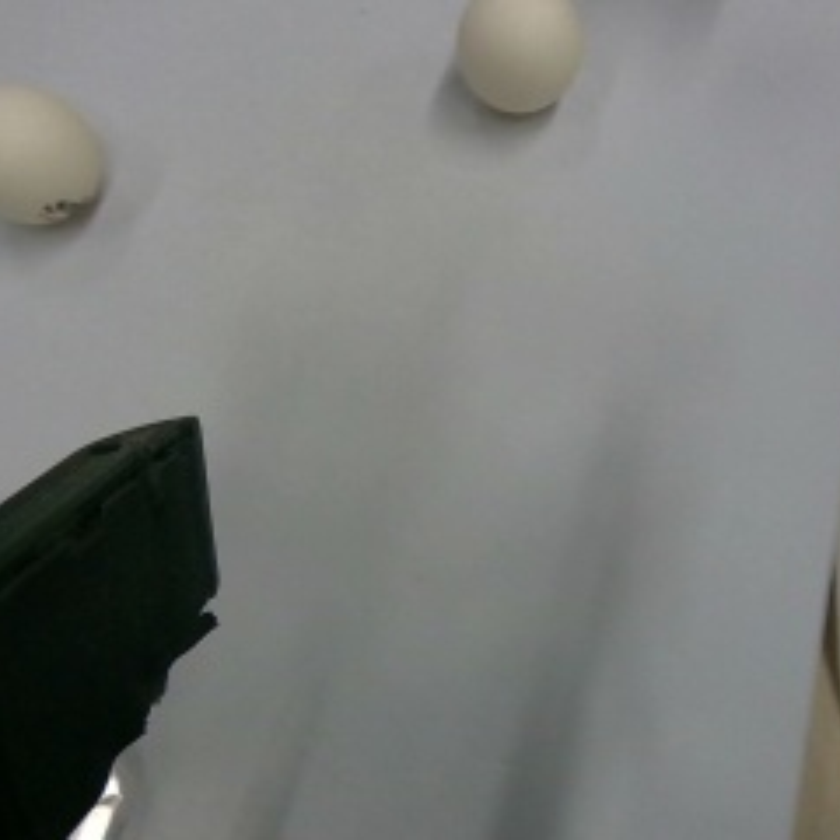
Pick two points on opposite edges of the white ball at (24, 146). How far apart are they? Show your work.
Real span ≈ 3.8 cm
Endpoints: (24, 89), (24, 222)
Apparent span = 222 - 89 = 133 px
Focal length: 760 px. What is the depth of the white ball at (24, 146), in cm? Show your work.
Distance = focal length · real span / apparent span = 760 · 3.8 / 133 = 21.7 cm
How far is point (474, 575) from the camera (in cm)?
20.9
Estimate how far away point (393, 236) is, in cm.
24.4
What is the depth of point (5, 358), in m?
0.23
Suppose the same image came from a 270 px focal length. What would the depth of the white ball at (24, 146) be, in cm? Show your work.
Distance = focal length · real span / apparent span = 270 · 3.8 / 133 = 7.7 cm
